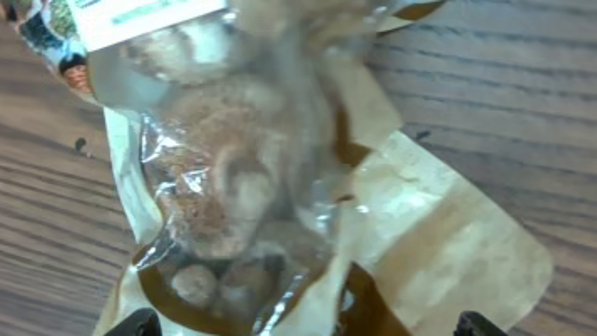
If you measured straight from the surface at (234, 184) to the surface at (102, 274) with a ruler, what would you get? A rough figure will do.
approximately 86 mm
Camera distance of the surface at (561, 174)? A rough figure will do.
approximately 177 mm
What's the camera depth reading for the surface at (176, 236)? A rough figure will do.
approximately 146 mm
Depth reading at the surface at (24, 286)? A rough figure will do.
approximately 204 mm
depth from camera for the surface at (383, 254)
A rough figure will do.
approximately 179 mm
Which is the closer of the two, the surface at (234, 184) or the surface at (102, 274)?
the surface at (234, 184)
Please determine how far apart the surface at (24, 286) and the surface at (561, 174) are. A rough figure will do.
approximately 194 mm
